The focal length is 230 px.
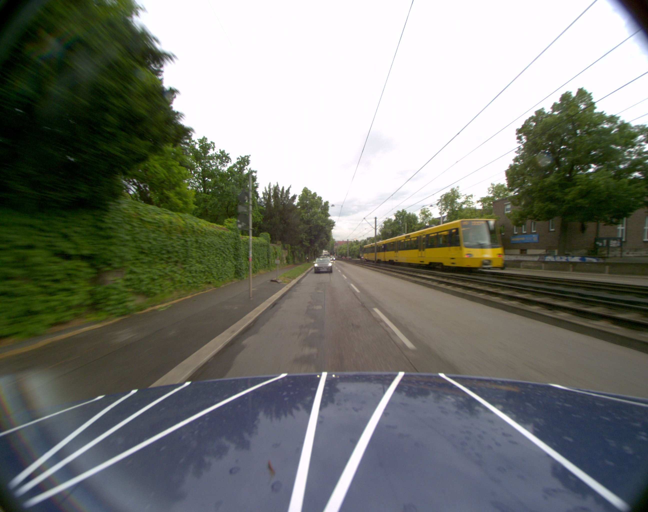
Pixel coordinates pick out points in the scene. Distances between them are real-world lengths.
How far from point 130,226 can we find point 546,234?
38.3 m

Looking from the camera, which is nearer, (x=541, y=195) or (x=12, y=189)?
(x=12, y=189)

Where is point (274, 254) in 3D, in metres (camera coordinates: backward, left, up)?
(-24.53, 5.51, 0.43)

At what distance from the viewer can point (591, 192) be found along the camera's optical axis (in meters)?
18.8

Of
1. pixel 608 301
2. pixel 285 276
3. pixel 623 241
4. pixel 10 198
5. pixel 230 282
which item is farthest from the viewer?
pixel 623 241

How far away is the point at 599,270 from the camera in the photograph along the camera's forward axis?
51.9 feet

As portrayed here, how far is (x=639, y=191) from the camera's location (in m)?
16.9

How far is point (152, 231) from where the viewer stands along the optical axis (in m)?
6.67

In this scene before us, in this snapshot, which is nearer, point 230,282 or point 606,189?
point 230,282

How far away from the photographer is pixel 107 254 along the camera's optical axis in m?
4.97

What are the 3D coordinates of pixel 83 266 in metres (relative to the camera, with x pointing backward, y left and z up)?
(-4.91, 5.22, -0.17)

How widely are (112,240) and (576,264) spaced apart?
87.5 feet

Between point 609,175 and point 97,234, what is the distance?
3109 cm

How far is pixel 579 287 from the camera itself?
930 centimetres

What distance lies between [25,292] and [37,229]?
109cm

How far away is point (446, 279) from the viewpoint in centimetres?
1308

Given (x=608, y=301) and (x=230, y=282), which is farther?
(x=230, y=282)

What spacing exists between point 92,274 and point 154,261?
6.74ft

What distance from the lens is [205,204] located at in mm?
26861

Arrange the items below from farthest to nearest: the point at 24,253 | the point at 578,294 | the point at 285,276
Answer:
the point at 285,276 → the point at 578,294 → the point at 24,253

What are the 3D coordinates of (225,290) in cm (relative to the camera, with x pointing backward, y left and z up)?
(-1041, 456, -145)

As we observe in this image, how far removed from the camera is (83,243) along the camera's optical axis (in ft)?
15.6

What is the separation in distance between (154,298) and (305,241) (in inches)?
1292
